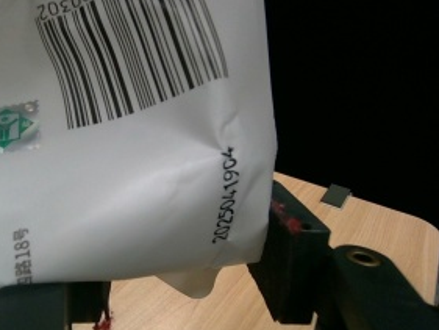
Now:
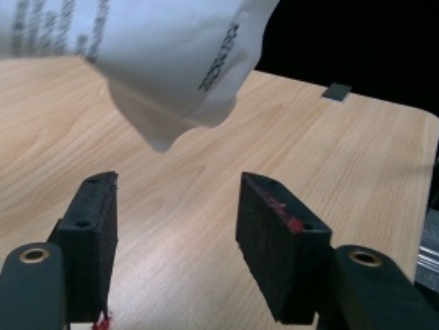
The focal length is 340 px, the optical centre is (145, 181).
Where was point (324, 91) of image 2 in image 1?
[323, 193]
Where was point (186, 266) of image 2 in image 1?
out of view
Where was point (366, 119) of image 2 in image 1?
[365, 232]
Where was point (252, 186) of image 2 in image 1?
on the gripper
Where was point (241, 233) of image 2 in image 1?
on the gripper
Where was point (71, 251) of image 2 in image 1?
on the gripper
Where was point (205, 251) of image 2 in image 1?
out of view
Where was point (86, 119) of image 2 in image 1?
hidden
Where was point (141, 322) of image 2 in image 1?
out of view
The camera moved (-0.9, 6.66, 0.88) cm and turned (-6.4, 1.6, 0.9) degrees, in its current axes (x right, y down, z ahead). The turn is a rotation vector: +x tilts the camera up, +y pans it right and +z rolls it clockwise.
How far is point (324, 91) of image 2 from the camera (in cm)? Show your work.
In image 1: (323, 193)
Lens distortion: small
With the camera's turn undone = (323, 193) rotated by (6.4, -1.6, -0.9) degrees = (311, 152)
Disparity in y = 152 - 91 = 61 px
Pixels from centre = 152 - 181 = -29 px
Depth = (focal length * move down - pixels from centre * move ahead) / disparity = (340 * 6.66 - (-29) * 0.88) / 61 = (2264.4 - (-25.52)) / 61 = 2289.92 / 61 = 37.5 cm
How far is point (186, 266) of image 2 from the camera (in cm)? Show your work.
In image 1: out of view, so can't triangulate
Depth by eye ~ 17.4 cm
